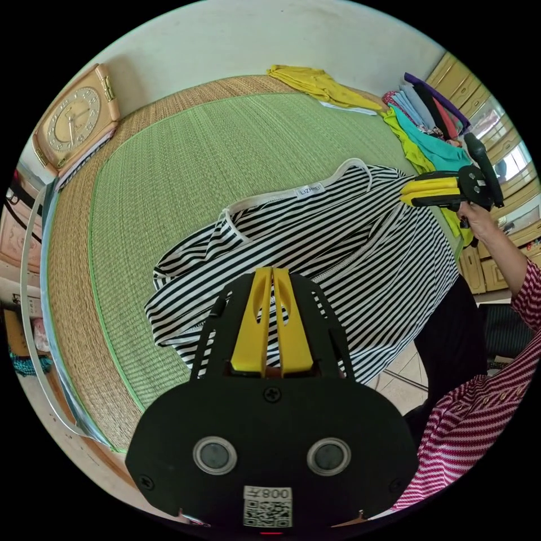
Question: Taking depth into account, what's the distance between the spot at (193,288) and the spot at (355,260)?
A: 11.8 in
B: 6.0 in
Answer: A

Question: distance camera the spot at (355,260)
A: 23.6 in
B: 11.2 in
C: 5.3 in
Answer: B

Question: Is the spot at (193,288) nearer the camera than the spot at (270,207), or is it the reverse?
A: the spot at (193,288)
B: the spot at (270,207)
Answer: A

